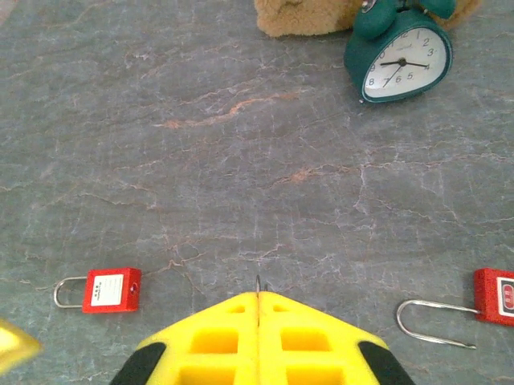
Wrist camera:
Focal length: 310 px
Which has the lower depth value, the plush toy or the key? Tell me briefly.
Should be the key.
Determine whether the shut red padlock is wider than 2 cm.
yes
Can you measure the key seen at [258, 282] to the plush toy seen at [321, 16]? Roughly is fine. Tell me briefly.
approx 28 cm
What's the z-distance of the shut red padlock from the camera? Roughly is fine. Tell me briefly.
Depth: 29 cm.
